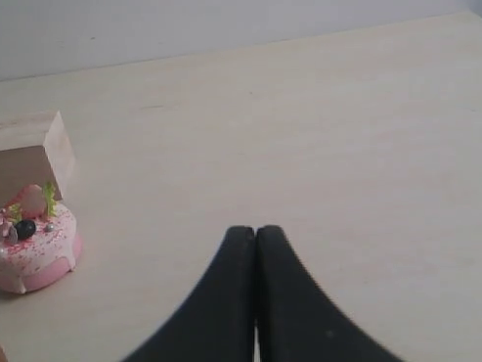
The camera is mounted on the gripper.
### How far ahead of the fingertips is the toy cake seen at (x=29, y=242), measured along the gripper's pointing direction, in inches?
7.2 inches

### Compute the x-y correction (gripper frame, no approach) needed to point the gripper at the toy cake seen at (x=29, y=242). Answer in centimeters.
left 15.0 centimeters and down 11.6 centimeters

